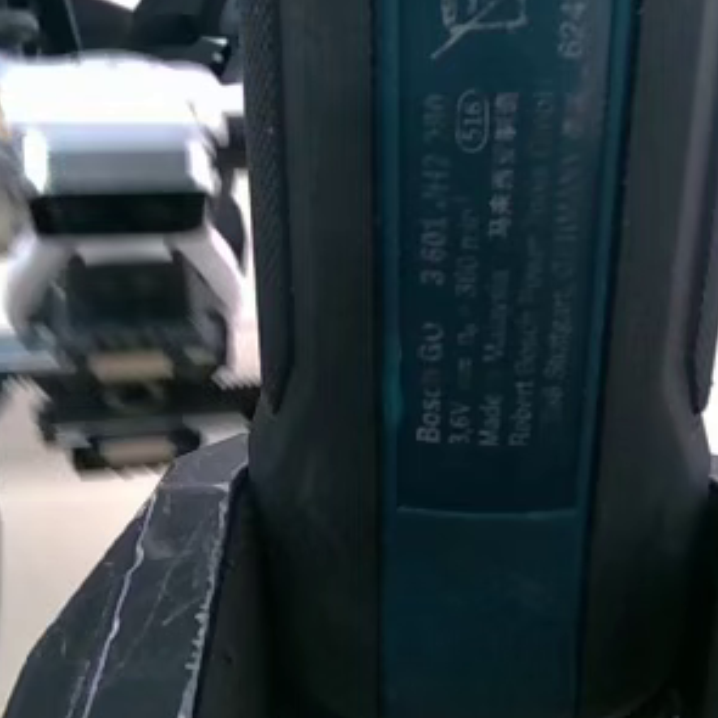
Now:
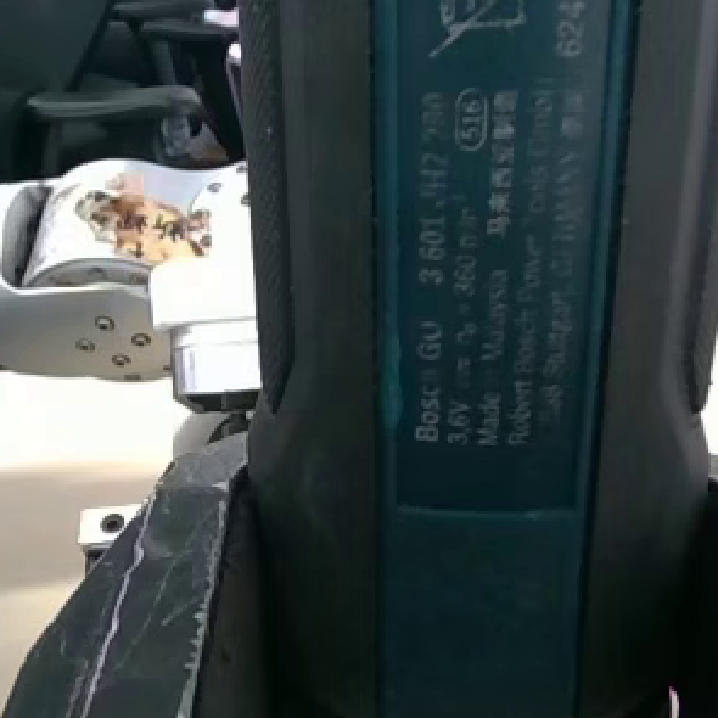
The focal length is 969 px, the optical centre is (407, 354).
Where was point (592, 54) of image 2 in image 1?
on the gripper
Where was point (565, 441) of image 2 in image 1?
on the gripper
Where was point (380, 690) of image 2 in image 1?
on the gripper
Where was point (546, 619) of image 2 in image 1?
on the gripper
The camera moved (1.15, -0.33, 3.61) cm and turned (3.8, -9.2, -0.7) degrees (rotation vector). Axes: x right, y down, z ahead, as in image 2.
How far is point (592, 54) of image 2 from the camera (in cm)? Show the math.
In image 1: it moves with the camera, so can't triangulate
Depth ≈ 5.9 cm
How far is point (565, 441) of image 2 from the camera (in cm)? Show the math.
In image 1: it moves with the camera, so can't triangulate
Depth ≈ 6.5 cm
